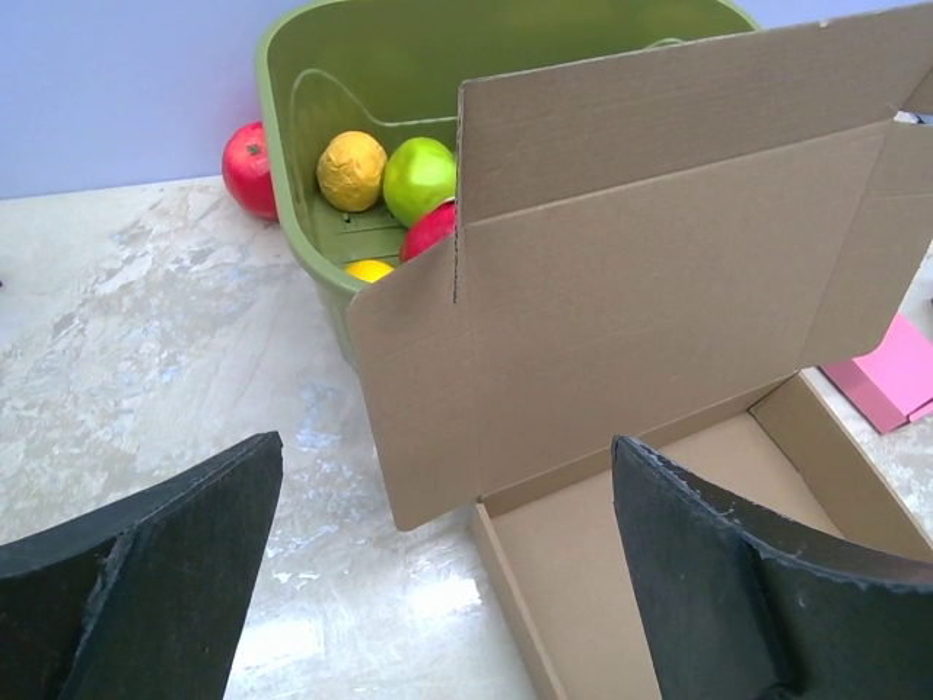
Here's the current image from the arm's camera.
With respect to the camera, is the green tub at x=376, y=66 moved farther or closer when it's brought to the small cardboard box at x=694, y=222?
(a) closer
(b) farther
(a)
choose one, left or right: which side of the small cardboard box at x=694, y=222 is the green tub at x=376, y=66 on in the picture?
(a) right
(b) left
(b)
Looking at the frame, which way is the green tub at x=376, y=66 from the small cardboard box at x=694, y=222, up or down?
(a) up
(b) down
(a)
